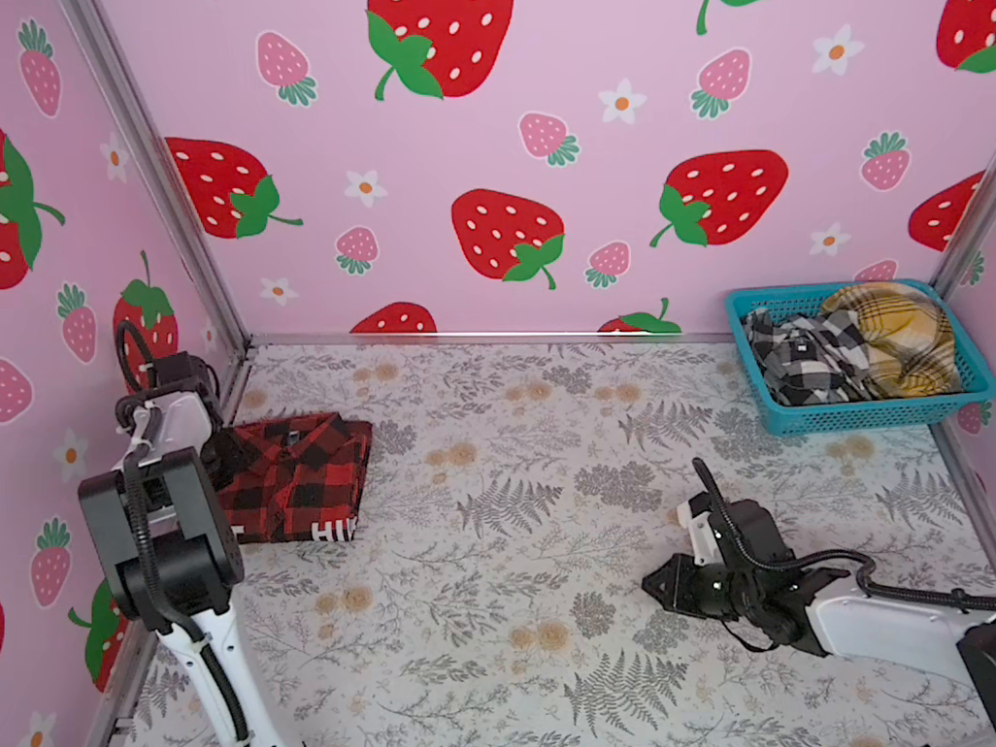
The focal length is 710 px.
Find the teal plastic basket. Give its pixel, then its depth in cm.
(840, 355), 109.0 cm
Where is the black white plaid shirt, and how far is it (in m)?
(804, 360), 1.064 m
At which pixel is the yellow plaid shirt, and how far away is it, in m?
(909, 345), 1.086 m
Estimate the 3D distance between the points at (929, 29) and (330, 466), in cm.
97.4
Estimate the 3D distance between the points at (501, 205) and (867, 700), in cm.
83.4
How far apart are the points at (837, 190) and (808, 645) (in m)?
0.705
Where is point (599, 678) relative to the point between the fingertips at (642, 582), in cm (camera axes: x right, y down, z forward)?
-5.8, 10.8, -4.1
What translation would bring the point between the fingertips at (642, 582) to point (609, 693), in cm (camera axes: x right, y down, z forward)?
-4.8, 12.1, -5.3
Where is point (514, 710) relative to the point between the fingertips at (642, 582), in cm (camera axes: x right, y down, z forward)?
-16.2, 13.6, -6.6
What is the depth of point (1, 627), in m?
0.728
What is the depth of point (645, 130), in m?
0.983
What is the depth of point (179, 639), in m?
0.593
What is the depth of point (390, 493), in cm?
104.3
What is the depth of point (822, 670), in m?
0.871
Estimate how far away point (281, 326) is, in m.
1.242
